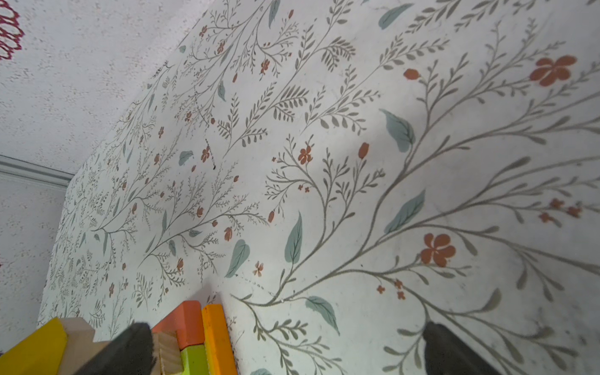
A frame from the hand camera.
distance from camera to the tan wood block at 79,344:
15.6 cm
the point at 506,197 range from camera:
12.9 cm
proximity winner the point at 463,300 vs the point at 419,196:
The point at 463,300
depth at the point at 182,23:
46.1 cm
